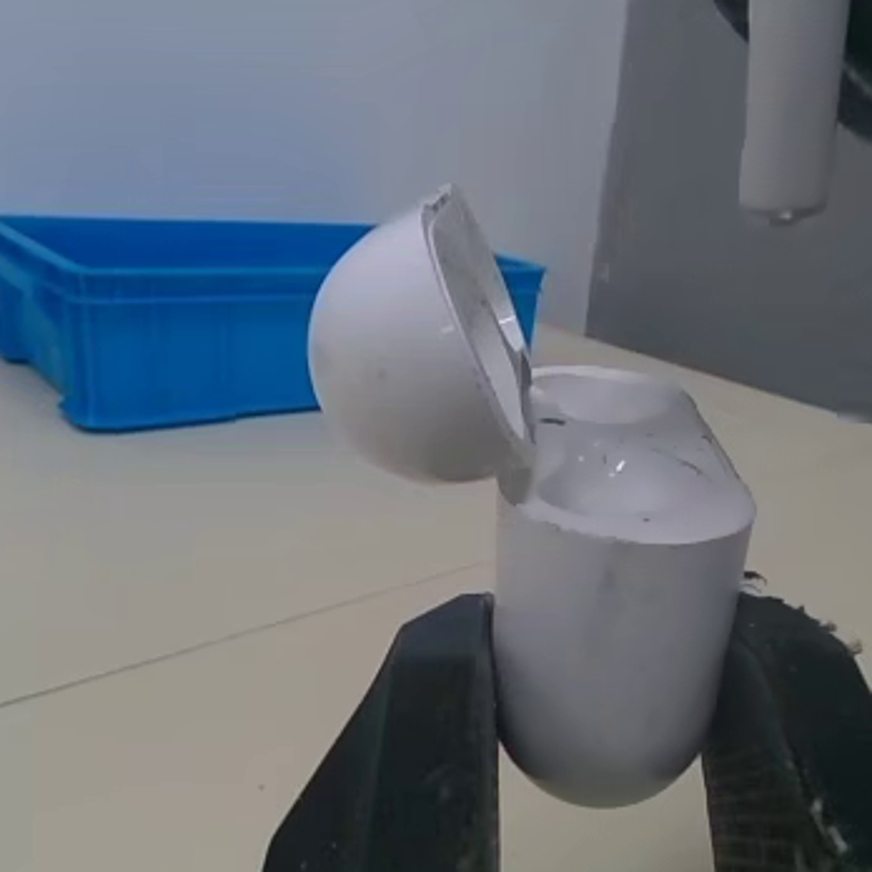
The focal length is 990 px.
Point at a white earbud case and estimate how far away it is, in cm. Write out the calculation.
Position in the image: (612, 600)
Edges: (405, 210), (698, 749)
Apparent size = √((698 − 405)² + (749 − 210)²) = 613 px
Real size ≈ 5.0 cm
Distance = focal length × real size ÷ apparent size = 990 × 5.0 ÷ 613 = 8.1 cm
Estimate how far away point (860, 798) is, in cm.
6.4
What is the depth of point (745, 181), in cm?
6.9
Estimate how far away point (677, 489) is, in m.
0.077
